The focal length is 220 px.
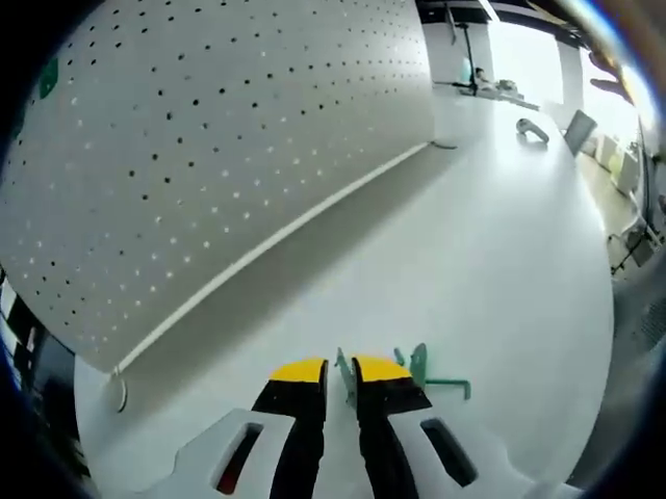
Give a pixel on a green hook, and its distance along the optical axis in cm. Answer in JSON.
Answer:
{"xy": [418, 369], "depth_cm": 11.6}

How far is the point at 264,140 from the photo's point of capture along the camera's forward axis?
19.0cm

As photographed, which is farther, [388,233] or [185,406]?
[388,233]

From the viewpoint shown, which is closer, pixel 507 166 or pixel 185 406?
pixel 185 406

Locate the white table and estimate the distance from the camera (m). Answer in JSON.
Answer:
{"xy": [500, 270], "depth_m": 0.159}

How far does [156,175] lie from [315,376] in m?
0.193

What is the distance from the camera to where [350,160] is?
277 mm

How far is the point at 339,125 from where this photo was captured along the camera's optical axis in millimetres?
240

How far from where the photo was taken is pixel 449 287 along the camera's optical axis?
163 mm

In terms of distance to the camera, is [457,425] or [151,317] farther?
[151,317]

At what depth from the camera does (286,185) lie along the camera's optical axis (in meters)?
0.232

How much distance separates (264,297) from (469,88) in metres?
2.171

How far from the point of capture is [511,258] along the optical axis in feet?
0.537

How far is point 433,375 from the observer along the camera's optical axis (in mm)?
118

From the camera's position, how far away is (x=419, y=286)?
0.170 m

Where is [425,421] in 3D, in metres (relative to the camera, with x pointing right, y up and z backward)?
(0.028, -0.053, -0.051)

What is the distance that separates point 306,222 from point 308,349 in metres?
0.158

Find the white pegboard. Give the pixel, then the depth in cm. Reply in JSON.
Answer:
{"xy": [208, 156], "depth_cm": 16.0}

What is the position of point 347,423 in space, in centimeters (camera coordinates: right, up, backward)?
(0.7, -10.6, -10.8)

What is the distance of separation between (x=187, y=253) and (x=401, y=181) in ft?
0.933
